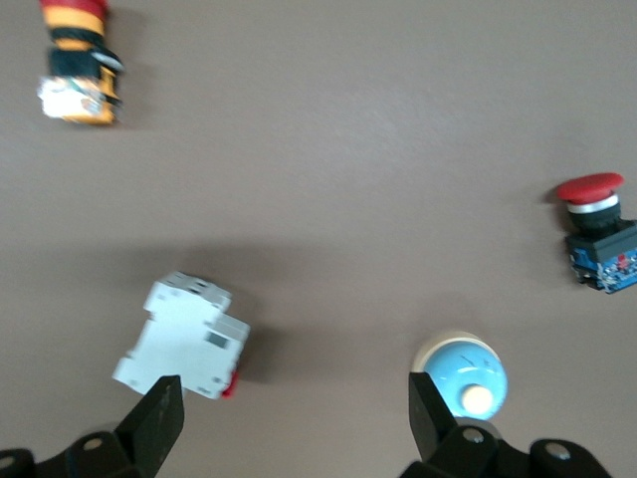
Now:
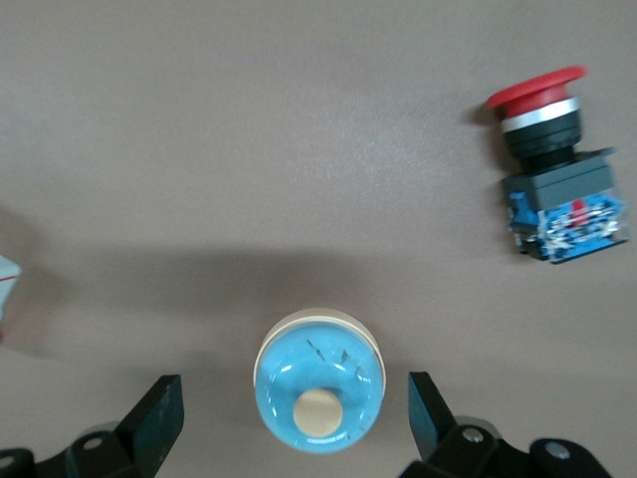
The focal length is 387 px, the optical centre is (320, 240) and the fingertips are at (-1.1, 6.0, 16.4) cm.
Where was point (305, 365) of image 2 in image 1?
[463, 370]
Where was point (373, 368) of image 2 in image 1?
[502, 370]
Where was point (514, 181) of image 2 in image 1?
[577, 242]
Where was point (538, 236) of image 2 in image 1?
[597, 277]
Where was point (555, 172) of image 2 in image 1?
[607, 239]
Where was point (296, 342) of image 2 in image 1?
[453, 356]
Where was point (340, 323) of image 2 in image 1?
[474, 341]
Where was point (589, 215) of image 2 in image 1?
[629, 263]
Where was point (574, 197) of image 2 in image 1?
[619, 253]
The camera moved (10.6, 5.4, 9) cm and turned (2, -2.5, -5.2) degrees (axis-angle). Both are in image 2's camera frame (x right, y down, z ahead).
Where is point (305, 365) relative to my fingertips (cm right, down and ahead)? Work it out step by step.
Same point in image 1: (463, 370)
Lens distortion: small
Without the rotation = (463, 370) rotated by (-2, 2.5, 5.2) degrees = (471, 401)
Parallax in x = 471 − 305 = 166 px
Pixels from centre = 471 − 320 = 151 px
Depth = (focal length × move right − pixels from centre × move ahead) / parallax = (387 × 10.6 − 151 × 9) / 166 = (4102.2 − 1359) / 166 = 2743.2 / 166 = 16.5 cm
Right of the camera = (x − centre x) × depth / focal length = (305 − 320) × 16.5 / 387 = -0.6 cm
Down from the camera = (y − centre y) × depth / focal length = (365 − 240) × 16.5 / 387 = 5.3 cm
From the fingertips = (right, down, depth) − fingertips = (-0.6, 5.3, 16.5) − (-1.1, 6.0, 16.4) = (0.5, -0.7, 0.1) cm
Between the fingers? yes
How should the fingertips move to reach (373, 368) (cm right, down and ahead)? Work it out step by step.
Same point in image 1: (502, 370)
Lens distortion: small
Without the rotation = (502, 370) rotated by (-2, 2.5, 5.2) degrees = (512, 406)
Parallax in x = 512 − 373 = 139 px
Pixels from centre = 512 − 320 = 192 px
Depth = (focal length × move right − pixels from centre × move ahead) / parallax = (387 × 10.6 − 192 × 9) / 139 = (4102.2 − 1728) / 139 = 2374.2 / 139 = 17.1 cm
Right of the camera = (x − centre x) × depth / focal length = (373 − 320) × 17.1 / 387 = 2.3 cm
Down from the camera = (y − centre y) × depth / focal length = (368 − 240) × 17.1 / 387 = 5.7 cm
From the fingertips = (right, down, depth) − fingertips = (2.3, 5.7, 17.1) − (-1.1, 6.0, 16.4) = (3.4, -0.3, 0.7) cm
Between the fingers? maybe
